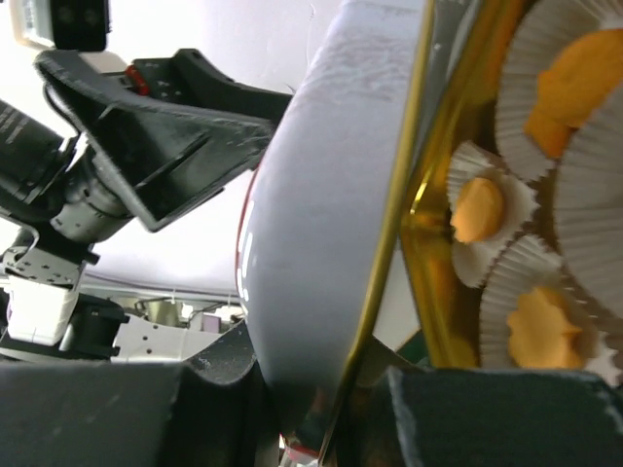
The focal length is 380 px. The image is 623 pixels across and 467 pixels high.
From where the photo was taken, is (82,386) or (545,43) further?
(545,43)

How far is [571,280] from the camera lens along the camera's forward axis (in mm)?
146

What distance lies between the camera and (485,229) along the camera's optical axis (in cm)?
20.0

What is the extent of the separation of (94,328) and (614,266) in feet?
1.815

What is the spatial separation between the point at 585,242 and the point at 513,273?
0.047 m

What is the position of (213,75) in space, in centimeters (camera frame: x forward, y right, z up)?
(27.4, -7.1, 11.6)

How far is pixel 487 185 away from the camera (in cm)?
20.2

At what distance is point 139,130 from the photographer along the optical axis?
0.197m

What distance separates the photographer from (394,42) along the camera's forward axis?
0.229 ft

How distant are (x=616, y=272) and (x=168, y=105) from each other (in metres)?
0.201

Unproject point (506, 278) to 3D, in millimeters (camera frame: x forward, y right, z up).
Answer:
(183, 94, -20)

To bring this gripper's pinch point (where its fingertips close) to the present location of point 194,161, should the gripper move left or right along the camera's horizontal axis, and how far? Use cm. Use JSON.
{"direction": "left", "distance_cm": 5.7}

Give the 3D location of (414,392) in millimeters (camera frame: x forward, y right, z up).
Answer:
(32, 9, -13)

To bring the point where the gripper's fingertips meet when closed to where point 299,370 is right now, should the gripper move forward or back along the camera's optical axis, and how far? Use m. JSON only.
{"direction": "back", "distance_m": 0.083}

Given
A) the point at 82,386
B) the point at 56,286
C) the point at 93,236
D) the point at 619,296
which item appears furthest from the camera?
the point at 56,286

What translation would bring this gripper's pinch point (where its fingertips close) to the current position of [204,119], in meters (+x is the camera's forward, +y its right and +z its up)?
(0.036, -0.048, 0.077)

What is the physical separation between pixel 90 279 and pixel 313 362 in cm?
95.9

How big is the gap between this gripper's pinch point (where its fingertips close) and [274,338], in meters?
0.084

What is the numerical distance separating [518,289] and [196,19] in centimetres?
55.9

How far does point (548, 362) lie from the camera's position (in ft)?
0.501

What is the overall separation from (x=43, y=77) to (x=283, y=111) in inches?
5.37

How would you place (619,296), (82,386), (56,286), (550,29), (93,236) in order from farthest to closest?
(56,286) > (93,236) > (550,29) > (619,296) > (82,386)

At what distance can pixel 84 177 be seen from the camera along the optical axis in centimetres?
25.7

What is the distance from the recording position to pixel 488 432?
3.0 centimetres

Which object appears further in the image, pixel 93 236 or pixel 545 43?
pixel 93 236

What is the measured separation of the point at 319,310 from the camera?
0.061 m

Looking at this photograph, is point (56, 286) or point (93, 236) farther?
point (56, 286)
